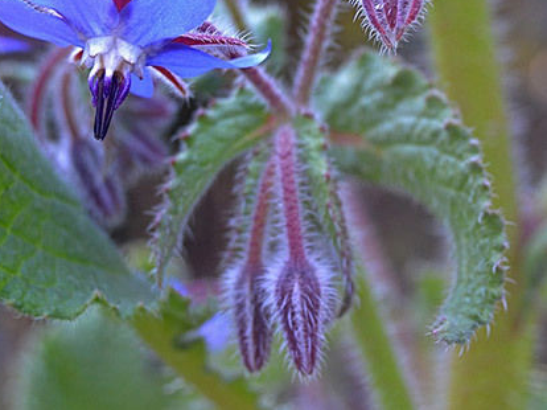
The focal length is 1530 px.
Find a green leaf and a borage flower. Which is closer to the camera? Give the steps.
Green leaf: at (422, 167), depth ≈ 15.9 cm
Borage flower: at (116, 13), depth ≈ 13.5 cm
Comparison: 13.5 < 15.9
Closer to the camera: borage flower
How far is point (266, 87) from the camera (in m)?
0.153
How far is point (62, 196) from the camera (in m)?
0.155
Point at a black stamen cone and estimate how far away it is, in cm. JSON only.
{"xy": [106, 103], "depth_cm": 13.7}
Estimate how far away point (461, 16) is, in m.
0.181
